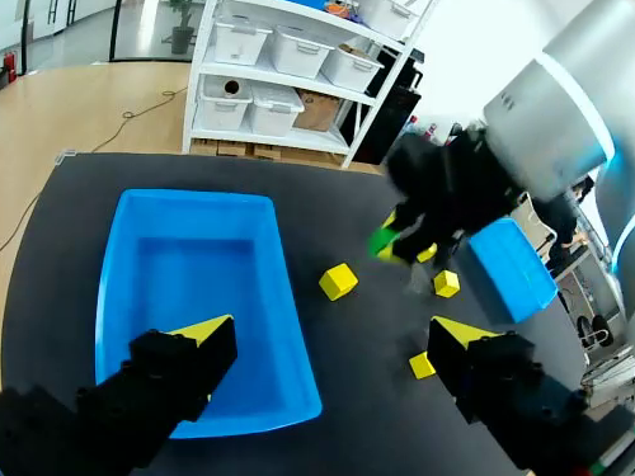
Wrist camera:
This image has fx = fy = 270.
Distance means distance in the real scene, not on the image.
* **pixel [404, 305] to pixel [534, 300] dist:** 28.9 cm
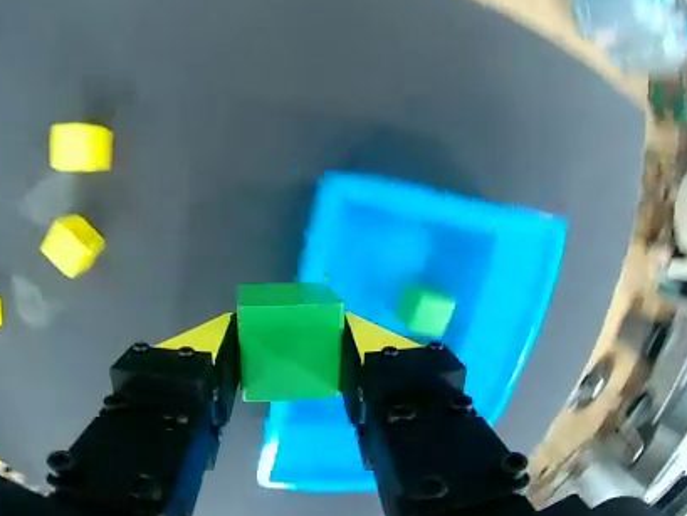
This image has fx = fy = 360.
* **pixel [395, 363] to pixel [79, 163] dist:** 21.6 cm
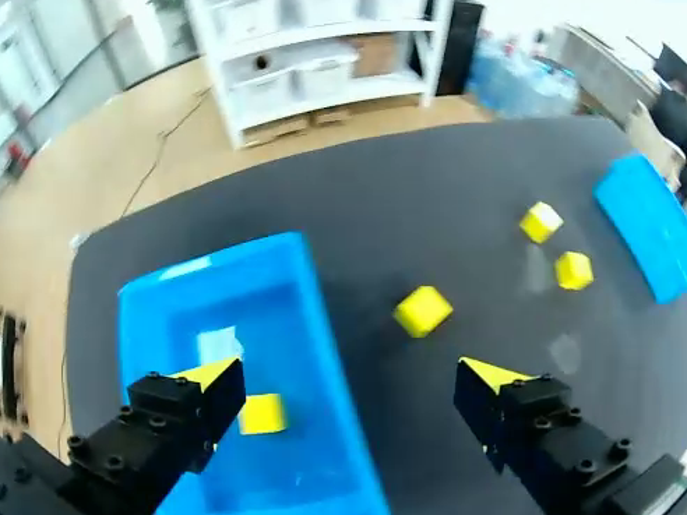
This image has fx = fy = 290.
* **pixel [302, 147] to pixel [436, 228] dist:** 123.7 cm
